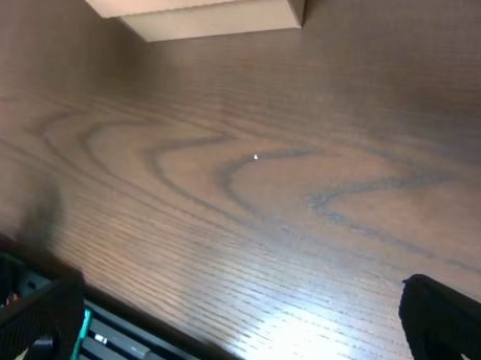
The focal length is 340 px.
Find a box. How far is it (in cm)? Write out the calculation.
Location: (168, 15)
Edge pixels: (102, 16), (302, 16)
Span in pixels = 302 - 102 = 200 px
Physical span ≈ 20.5 cm
Depth = focal length × physical span / span in pixels = 340 × 20.5 / 200 = 34.9 cm
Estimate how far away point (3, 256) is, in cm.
42.2
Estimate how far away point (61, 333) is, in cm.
8.6
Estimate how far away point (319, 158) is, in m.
0.309
